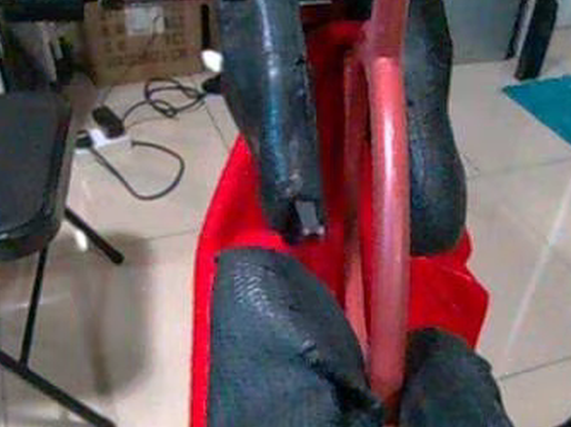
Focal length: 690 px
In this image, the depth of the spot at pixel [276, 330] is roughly 74 mm.
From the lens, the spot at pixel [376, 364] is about 78 mm away.
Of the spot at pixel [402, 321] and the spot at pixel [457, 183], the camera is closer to the spot at pixel [402, 321].
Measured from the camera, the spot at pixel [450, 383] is 74 mm away.
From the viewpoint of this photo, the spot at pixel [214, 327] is 81 mm away.
